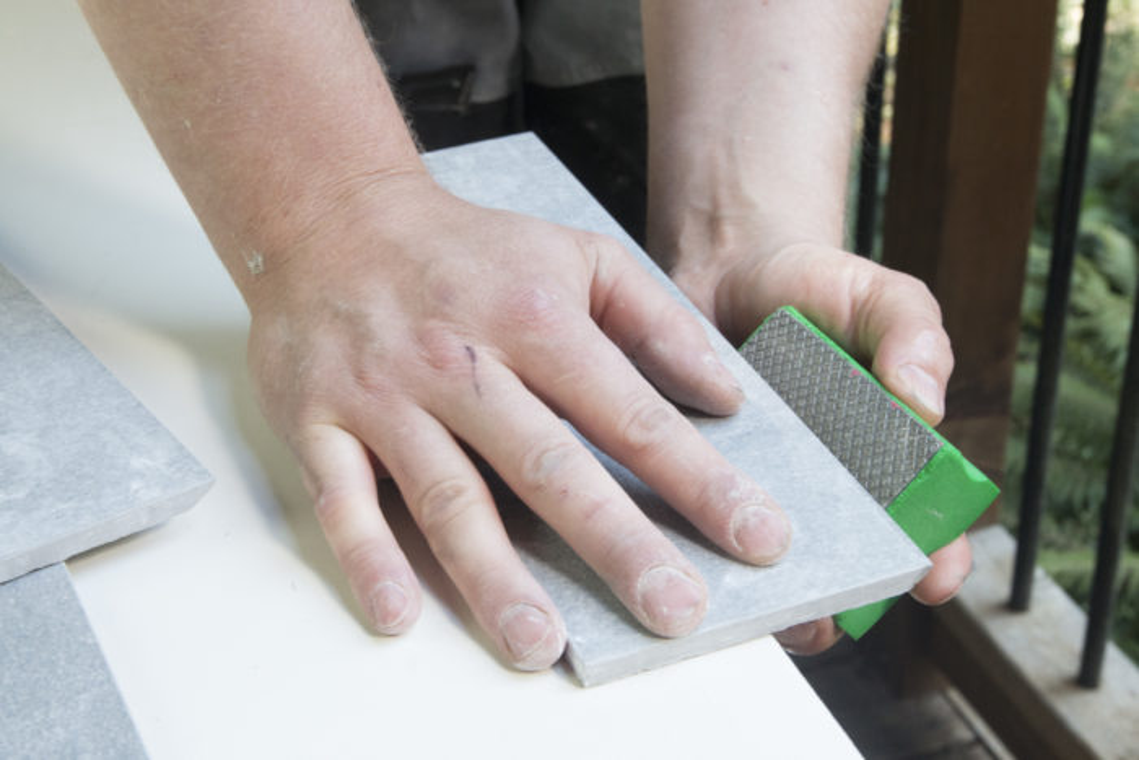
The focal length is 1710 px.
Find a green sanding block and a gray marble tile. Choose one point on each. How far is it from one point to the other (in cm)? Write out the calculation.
Green sanding block: at (871, 440), depth ≈ 51.3 cm
Gray marble tile: at (749, 438), depth ≈ 52.1 cm
Offset in the image plane ≈ 3.6 cm
Depth offset = 52.1 − 51.3 = 0.8 cm
Distance = √(offset in the image plane² + depth offset²) = √(3.6² + 0.8²) = 3.7 cm
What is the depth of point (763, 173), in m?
0.668
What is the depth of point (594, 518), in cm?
48.2
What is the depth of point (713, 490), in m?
0.483
